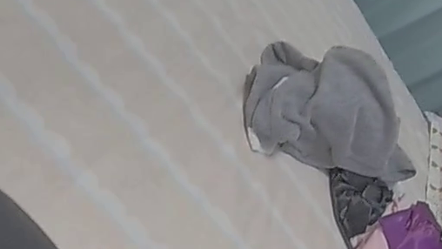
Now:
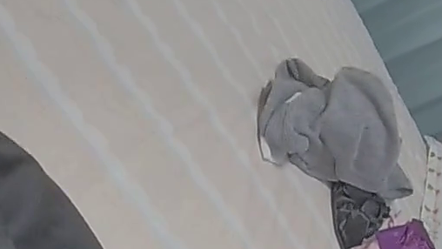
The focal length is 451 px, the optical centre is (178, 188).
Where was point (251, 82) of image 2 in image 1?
[234, 70]
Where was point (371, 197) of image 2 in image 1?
[371, 181]
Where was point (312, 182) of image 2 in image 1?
[308, 170]
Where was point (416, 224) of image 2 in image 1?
[421, 206]
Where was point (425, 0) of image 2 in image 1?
out of view
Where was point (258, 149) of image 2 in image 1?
[246, 140]
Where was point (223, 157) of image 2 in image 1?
[206, 152]
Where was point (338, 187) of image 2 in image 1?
[335, 174]
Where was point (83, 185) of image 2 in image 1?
[45, 197]
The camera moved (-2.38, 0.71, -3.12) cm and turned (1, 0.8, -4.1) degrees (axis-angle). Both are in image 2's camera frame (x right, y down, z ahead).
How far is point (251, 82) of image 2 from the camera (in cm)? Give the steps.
Match in image 1: (234, 70)
Lens distortion: small
Without the rotation = (234, 70) rotated by (-1, -0.8, 4.1) degrees = (235, 83)
Parallax in x = 235 − 251 = -16 px
Pixels from centre = 235 − 178 = 57 px
Depth = (focal length × move right − pixels from centre × move ahead) / parallax = (451 × (-2.38) − 57 × (-3.12)) / (-16) = (-1073.38 − (-177.84)) / (-16) = -895.54 / (-16) = 56.0 cm
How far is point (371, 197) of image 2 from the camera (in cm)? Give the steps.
Match in image 1: (371, 181)
Lens distortion: too large to triangulate
Estimated depth ≈ 64.2 cm
